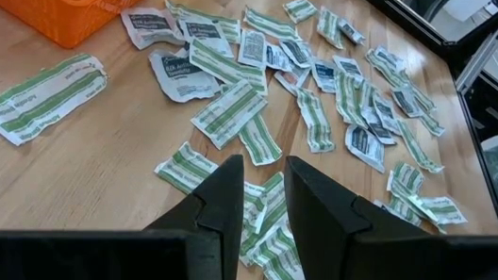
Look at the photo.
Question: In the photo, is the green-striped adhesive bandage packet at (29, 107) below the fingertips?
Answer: No.

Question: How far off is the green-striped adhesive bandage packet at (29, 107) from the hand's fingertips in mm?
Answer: Around 171 millimeters.

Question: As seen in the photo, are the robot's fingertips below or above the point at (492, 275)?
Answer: Above.

